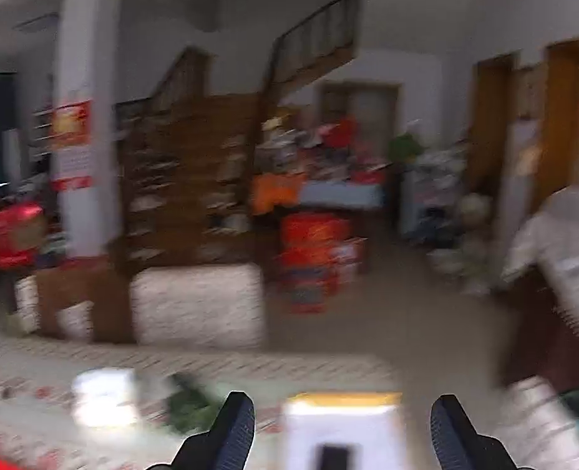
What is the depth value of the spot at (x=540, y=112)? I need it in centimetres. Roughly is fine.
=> From where the picture was taken, the spot at (x=540, y=112) is about 225 cm away.
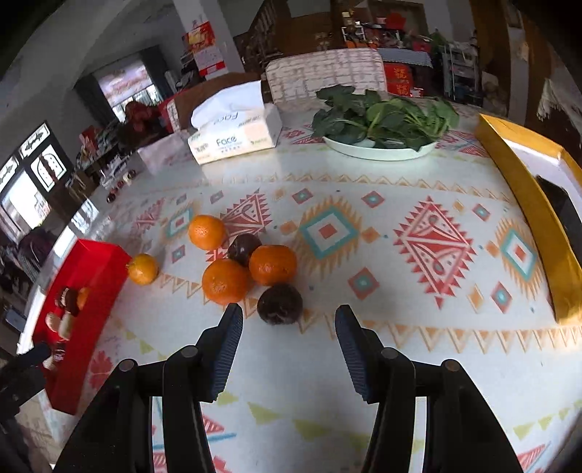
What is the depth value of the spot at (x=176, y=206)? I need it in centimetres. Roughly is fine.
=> From where the picture was taken, the spot at (x=176, y=206) is about 29 cm away.
